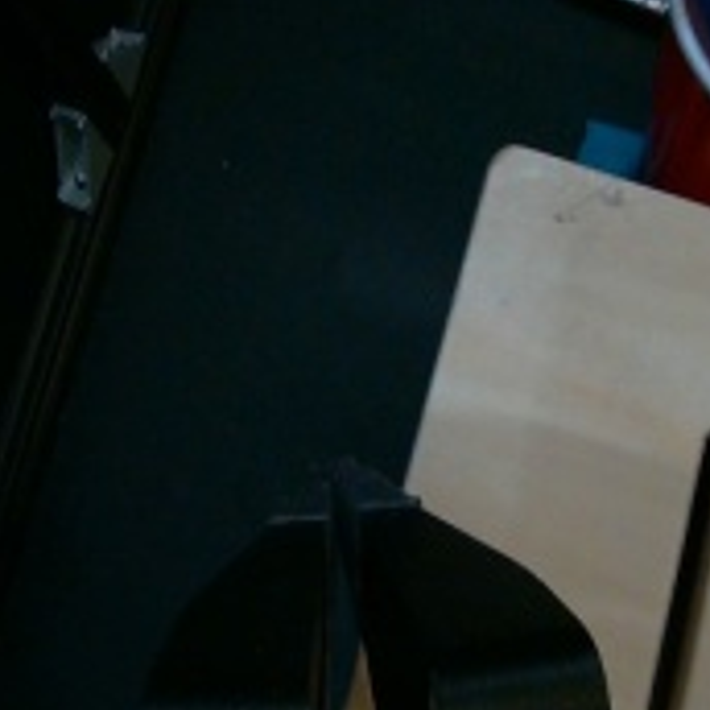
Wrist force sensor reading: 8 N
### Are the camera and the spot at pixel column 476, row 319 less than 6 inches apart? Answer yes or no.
No.

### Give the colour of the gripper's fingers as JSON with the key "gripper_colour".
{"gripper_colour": "black"}

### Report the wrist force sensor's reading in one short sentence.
The wrist force sensor reads 8 N.

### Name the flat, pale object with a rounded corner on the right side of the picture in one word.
Board

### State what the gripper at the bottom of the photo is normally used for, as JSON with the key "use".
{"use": "grasping and holding objects"}

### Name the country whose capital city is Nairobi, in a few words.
Kenya, in East Africa

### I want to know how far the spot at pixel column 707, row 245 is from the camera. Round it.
8 inches.

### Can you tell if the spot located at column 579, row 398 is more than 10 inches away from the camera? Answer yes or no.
No.

